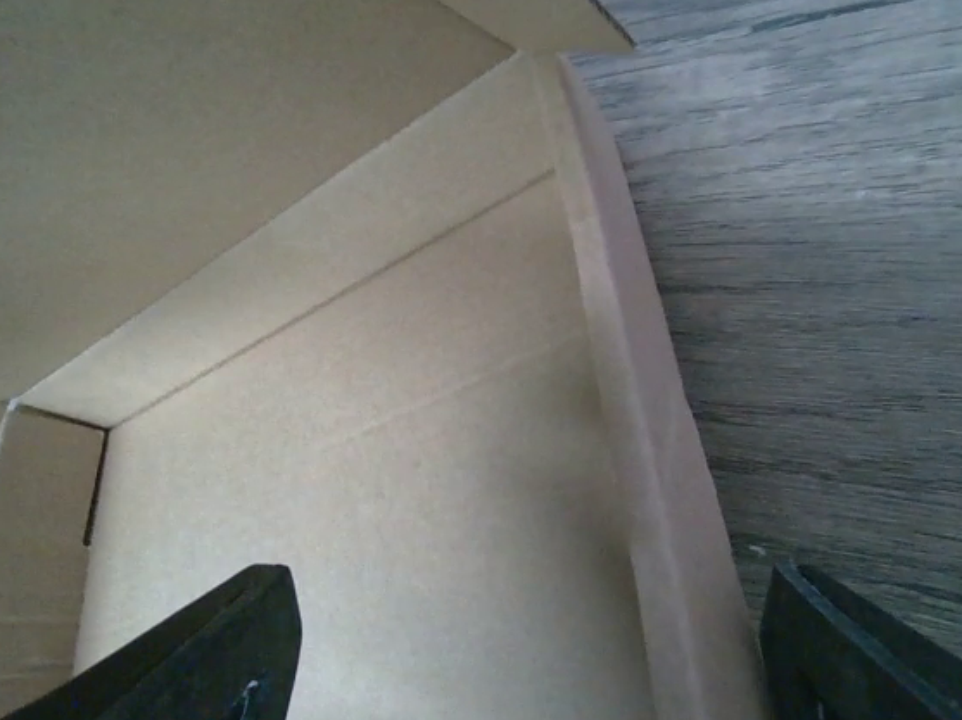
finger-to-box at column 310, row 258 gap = 10.5 centimeters
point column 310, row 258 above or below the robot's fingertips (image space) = above
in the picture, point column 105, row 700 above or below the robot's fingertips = below
